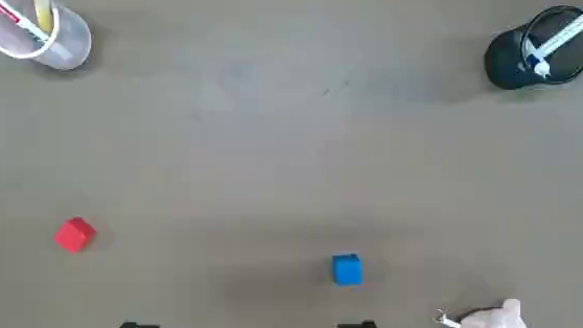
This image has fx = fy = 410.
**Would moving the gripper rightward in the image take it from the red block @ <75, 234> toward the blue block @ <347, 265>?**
yes

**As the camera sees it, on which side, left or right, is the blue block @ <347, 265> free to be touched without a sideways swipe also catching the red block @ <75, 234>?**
right

